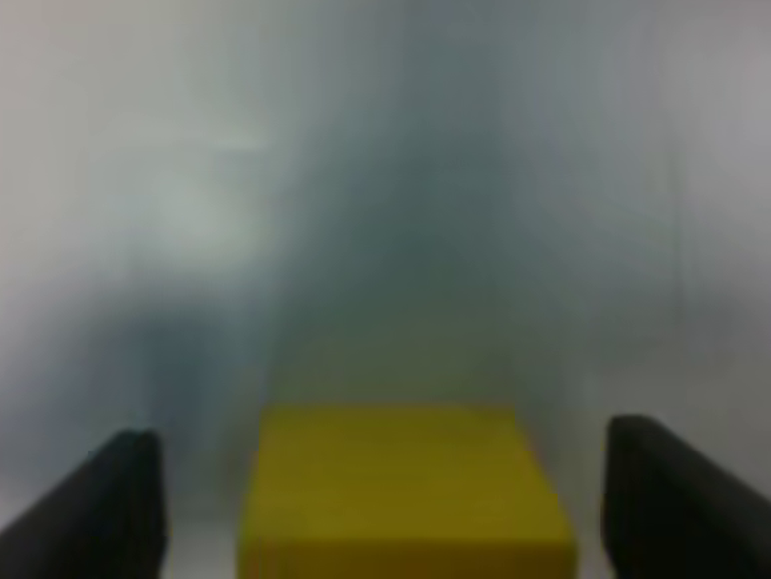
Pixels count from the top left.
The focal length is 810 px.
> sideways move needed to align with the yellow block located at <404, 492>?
0.4 centimetres to the right
